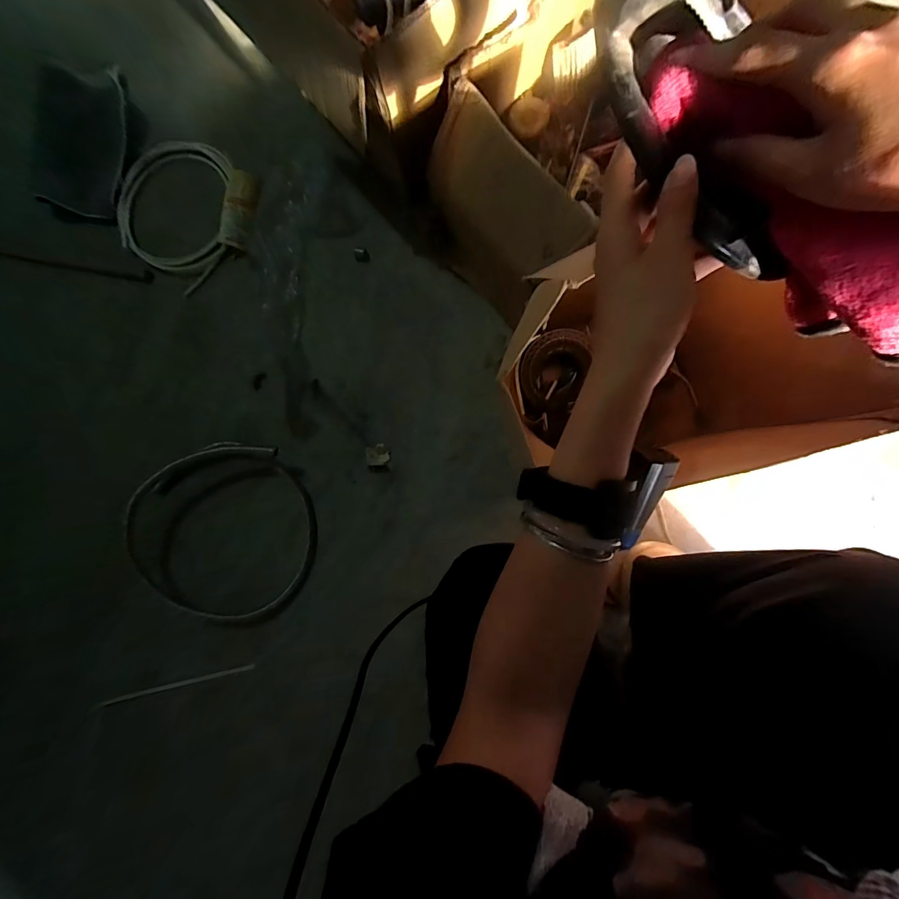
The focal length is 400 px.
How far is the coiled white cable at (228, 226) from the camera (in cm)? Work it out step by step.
Edge pixels: (132, 165), (244, 250)
True size ≈ 27.0 cm
Size in the image = √((244 - 132)² + (250 - 165)²) = 141 px
Distance from the camera = focal length · true size / size in the image = 400 · 27.0 / 141 = 76.6 cm
